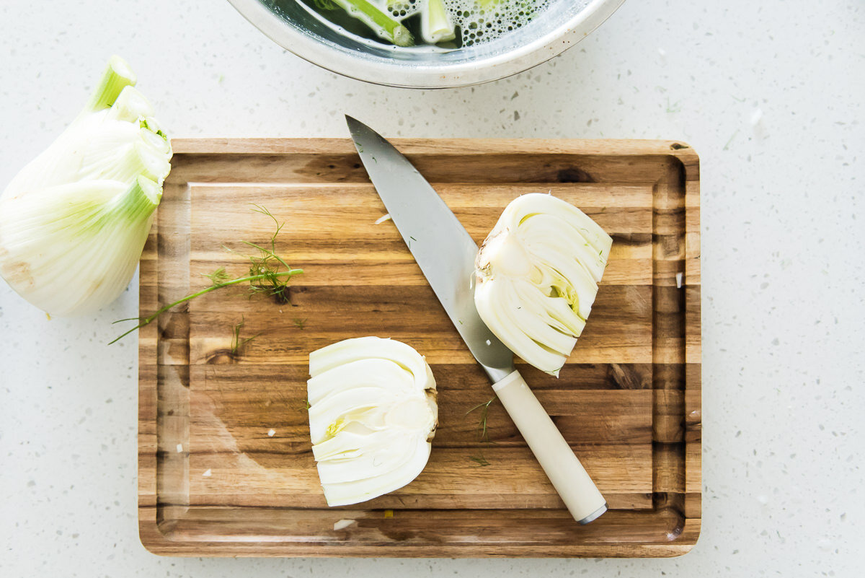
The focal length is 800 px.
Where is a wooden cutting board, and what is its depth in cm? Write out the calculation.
Position in the image: (380, 291)
Opposite edges: (143, 356), (696, 356)
Size in pixels = 696 - 143 = 553 px
Actual size ~ 38.7 cm
Distance from the camera = focal length * actual size / size in pixels = 800 * 38.7 / 553 = 56.0 cm
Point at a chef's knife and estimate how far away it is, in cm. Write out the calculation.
Position in the image: (457, 299)
Opposite edges: (346, 116), (592, 517)
Size in pixels = sqrt((592 - 346)**2 + (517 - 116)**2) = 470 px
Actual size ~ 32.4 cm
Distance from the camera = focal length * actual size / size in pixels = 800 * 32.4 / 470 = 55.1 cm
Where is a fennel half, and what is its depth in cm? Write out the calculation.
Position in the image: (540, 278)
Opposite edges: (528, 363), (551, 195)
Size in pixels = sqrt((551 - 528)**2 + (363 - 195)**2) = 170 px
Actual size ~ 11.3 cm
Distance from the camera = focal length * actual size / size in pixels = 800 * 11.3 / 170 = 53.2 cm
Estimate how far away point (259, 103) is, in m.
0.588
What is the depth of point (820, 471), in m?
0.594
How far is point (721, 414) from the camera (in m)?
0.593
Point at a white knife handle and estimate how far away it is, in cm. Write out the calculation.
Position in the image: (551, 449)
Opposite edges: (504, 378), (594, 518)
Size in pixels = sqrt((594 - 504)**2 + (518 - 378)**2) = 166 px
Actual size ~ 11.2 cm
Distance from the camera = focal length * actual size / size in pixels = 800 * 11.2 / 166 = 54.0 cm
